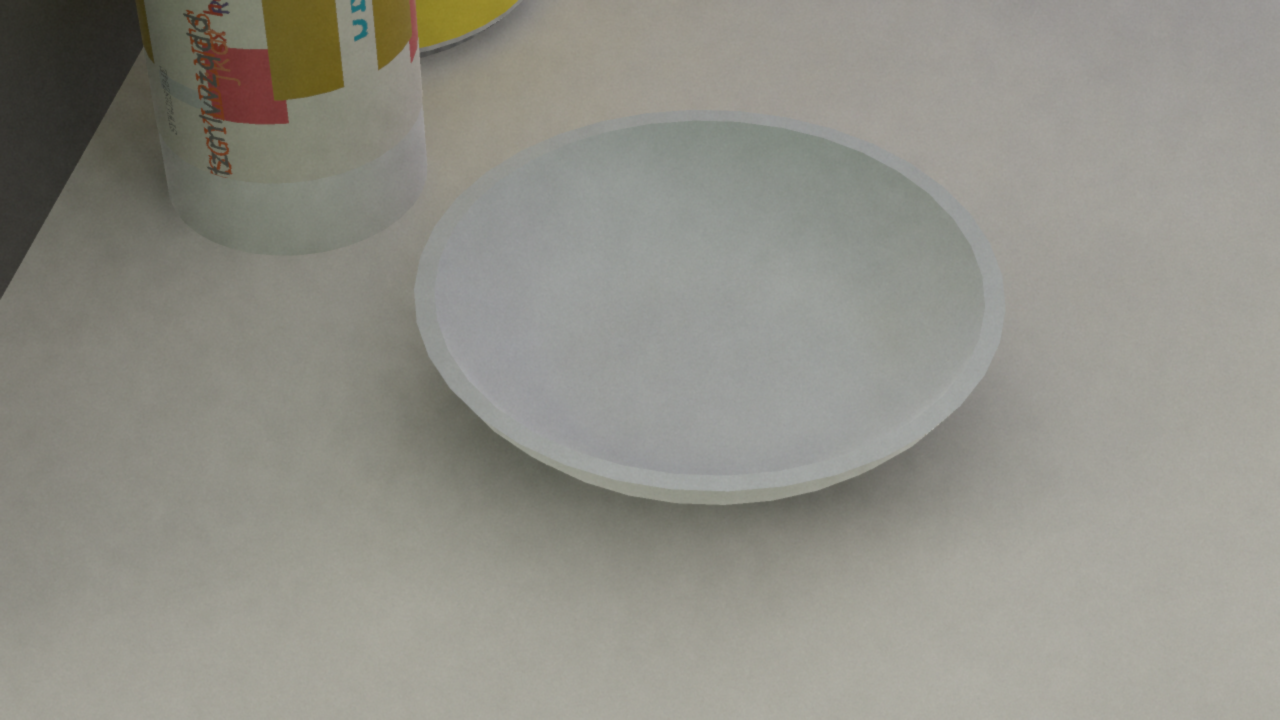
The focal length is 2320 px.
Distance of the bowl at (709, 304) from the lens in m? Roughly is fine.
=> roughly 0.37m
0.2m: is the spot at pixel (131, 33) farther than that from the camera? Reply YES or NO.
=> YES
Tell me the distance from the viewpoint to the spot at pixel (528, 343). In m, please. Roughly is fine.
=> roughly 0.36m
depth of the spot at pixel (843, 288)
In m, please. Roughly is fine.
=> roughly 0.37m
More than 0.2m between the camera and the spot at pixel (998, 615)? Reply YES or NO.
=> YES
